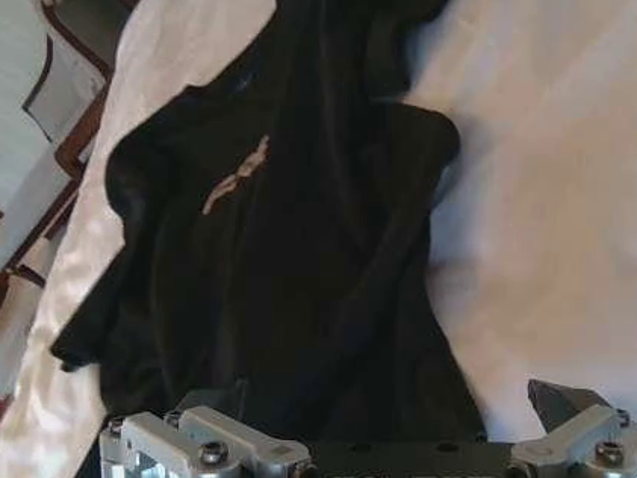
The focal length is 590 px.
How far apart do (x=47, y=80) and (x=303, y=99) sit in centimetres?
373.5

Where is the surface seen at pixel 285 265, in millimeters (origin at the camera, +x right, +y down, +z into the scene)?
(-20, 17, 376)

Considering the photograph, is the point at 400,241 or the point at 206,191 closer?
the point at 400,241

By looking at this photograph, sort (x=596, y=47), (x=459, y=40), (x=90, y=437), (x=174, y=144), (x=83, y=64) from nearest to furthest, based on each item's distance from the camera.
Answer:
(x=596, y=47) → (x=459, y=40) → (x=90, y=437) → (x=174, y=144) → (x=83, y=64)

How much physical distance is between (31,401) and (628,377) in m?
0.69

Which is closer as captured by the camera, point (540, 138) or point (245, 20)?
point (540, 138)

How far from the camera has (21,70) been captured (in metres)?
3.81

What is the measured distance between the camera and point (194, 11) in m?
1.03

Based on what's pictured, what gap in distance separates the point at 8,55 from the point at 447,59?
158.53 inches

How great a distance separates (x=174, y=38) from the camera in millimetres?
1043

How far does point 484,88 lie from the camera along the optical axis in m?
0.33

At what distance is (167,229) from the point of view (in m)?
0.59

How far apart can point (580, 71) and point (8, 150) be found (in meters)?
4.52

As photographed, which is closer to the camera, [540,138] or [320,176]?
[540,138]

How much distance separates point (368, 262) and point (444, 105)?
10.7cm

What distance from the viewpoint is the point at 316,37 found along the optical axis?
19.80 inches

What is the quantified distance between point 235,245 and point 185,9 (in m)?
0.77

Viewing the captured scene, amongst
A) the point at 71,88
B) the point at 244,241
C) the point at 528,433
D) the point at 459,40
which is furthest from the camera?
the point at 71,88

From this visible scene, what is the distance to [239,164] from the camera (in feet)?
1.92

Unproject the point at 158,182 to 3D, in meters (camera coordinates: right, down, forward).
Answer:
(-0.171, -0.061, 0.651)

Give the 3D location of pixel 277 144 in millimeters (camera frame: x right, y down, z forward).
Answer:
(-31, -73, 465)

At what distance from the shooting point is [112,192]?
66.5 centimetres

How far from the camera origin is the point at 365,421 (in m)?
0.29
